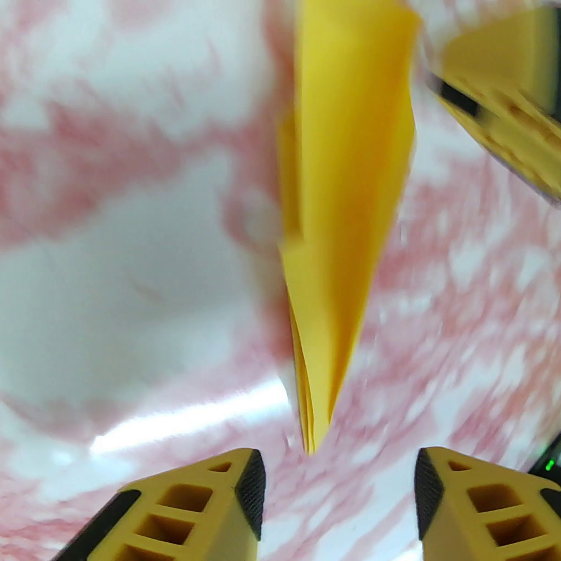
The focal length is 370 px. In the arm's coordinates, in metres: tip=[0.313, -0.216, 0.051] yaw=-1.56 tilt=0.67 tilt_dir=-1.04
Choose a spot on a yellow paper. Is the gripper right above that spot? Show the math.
Yellow paper: pixel (345, 141)
Going straight down, the gripper lands at: (242, 390)
Offset right in the image ≈ 0.044 m
Offset up in the image ≈ 0.093 m
Image right, in the arm's axes = (cos(yaw), sin(yaw)) = (cos(-1.56), sin(-1.56)) = (0.011, -1.000)
Image up, in the arm's axes = (-sin(yaw), cos(yaw)) = (1.000, 0.011)
Move = offset right × image right + offset up × image up = 0.044 × (0.011, -1.000) + 0.093 × (1.000, 0.011) = (0.093, -0.043) m
Target = tip + move = (0.313, -0.216) + (0.093, -0.043) = (0.406, -0.259) m
Length of the move = √(0.093² + (-0.043)²) = 0.102 m
Lined up (within 0.02 m)? 0.102 ≥ 0.02, so no
